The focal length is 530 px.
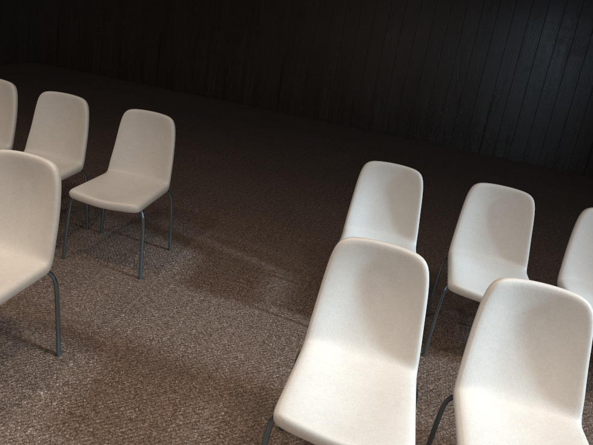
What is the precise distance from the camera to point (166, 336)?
9.12 feet

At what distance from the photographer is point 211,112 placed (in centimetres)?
756

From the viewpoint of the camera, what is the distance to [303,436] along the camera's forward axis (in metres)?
1.75

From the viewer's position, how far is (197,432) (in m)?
2.27

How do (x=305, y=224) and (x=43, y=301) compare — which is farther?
(x=305, y=224)

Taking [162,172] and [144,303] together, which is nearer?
[144,303]

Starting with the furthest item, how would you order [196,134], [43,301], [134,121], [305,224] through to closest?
[196,134], [305,224], [134,121], [43,301]

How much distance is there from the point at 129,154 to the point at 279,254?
4.06ft

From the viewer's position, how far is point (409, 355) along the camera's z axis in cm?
206

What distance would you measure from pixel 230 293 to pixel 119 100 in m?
5.10

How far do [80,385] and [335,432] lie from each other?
123 cm

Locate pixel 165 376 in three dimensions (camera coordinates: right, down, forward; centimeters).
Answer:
(-59, 69, 252)

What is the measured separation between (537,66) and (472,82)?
910mm

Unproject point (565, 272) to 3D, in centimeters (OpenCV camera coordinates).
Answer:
(150, 28, 301)

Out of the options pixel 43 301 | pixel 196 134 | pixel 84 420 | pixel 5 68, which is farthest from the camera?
pixel 5 68

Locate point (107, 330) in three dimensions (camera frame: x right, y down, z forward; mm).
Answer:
(-944, 530, 2745)

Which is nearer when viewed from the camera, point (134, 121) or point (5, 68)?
point (134, 121)

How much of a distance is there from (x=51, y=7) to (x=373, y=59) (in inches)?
220

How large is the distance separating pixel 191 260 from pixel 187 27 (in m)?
5.88

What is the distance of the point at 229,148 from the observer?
601cm

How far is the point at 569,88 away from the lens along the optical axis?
7260mm

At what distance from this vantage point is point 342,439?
1.72 m

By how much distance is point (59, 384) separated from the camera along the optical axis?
2379mm
